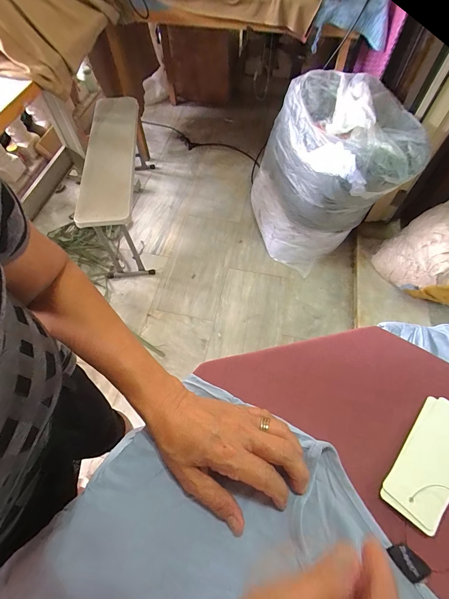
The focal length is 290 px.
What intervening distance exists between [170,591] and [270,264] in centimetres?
130.5

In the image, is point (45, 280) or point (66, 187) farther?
point (66, 187)

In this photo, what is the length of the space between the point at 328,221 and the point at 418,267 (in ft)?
1.324

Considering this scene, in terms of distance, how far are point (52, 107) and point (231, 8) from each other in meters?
0.876

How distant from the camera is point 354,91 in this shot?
1.097 m

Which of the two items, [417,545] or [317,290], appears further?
[317,290]

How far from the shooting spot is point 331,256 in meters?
1.445

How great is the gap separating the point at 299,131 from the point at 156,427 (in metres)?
1.139

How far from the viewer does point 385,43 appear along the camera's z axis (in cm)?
139.9

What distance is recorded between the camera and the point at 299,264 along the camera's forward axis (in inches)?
58.32

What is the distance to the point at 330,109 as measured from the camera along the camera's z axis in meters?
1.082

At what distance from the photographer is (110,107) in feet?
4.553

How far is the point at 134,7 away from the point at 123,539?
1.514 m

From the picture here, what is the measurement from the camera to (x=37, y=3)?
89.5 cm

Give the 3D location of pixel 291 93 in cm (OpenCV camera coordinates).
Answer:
(24.2, -75.0, 105.8)

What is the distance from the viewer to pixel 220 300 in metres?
1.323

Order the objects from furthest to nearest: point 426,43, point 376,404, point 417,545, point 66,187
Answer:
point 66,187, point 426,43, point 376,404, point 417,545

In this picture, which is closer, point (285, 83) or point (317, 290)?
point (317, 290)

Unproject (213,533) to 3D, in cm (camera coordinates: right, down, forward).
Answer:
(-1.0, 20.9, 25.9)

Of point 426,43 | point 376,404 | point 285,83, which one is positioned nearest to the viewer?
point 376,404

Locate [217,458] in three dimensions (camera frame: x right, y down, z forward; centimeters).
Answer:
(-0.6, 13.4, 24.5)

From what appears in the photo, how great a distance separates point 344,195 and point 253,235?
1.755ft

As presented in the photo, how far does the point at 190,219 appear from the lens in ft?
5.234
